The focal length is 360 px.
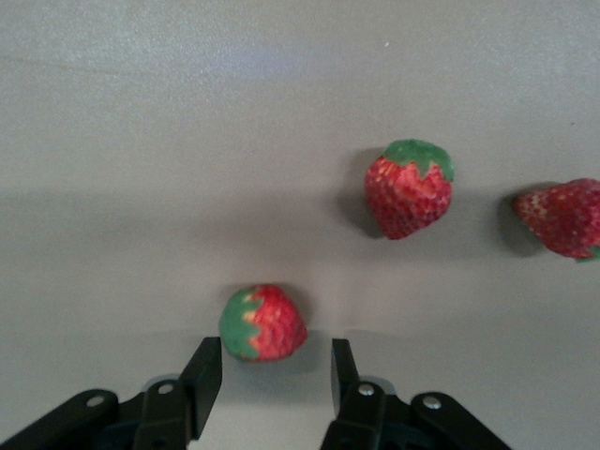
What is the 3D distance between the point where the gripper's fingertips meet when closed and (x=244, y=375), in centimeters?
2.2

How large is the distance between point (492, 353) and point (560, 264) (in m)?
0.05

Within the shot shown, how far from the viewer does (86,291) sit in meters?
0.16

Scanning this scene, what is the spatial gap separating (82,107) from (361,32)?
0.367ft

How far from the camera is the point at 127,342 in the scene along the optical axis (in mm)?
167

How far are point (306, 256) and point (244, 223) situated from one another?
3.0cm

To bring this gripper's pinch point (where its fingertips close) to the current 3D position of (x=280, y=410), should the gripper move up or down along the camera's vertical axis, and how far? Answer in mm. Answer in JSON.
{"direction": "down", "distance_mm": 30}

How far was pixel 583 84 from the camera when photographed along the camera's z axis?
0.14 meters

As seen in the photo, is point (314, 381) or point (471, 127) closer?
point (471, 127)

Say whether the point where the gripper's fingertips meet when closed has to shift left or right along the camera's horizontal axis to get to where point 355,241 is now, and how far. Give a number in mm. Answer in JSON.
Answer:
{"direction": "right", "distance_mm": 34}

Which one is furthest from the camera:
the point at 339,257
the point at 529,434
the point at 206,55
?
the point at 529,434

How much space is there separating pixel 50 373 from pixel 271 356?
0.11 metres

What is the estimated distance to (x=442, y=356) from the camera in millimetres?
169

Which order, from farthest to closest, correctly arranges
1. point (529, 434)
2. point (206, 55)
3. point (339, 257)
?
point (529, 434) → point (339, 257) → point (206, 55)

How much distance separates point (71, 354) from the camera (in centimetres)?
16.9

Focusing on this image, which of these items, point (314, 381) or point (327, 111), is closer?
point (327, 111)

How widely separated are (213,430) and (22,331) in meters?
0.10

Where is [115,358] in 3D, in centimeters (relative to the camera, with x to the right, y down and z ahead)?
(-8.8, 6.2, 17.0)

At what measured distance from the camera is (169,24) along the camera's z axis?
0.13 m

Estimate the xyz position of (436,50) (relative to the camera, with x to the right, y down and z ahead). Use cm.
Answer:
(5.1, -6.7, 13.7)

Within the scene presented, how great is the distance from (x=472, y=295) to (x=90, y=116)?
0.584 feet

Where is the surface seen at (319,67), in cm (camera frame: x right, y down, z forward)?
(0.6, -6.1, 13.8)

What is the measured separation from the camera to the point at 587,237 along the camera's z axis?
12.9 centimetres

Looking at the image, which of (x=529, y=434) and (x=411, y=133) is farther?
(x=529, y=434)

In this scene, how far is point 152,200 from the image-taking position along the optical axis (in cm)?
15.1

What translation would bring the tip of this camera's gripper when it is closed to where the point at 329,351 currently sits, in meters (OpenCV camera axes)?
(0.023, -0.002, 0.005)

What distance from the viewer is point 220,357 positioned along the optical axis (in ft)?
0.52
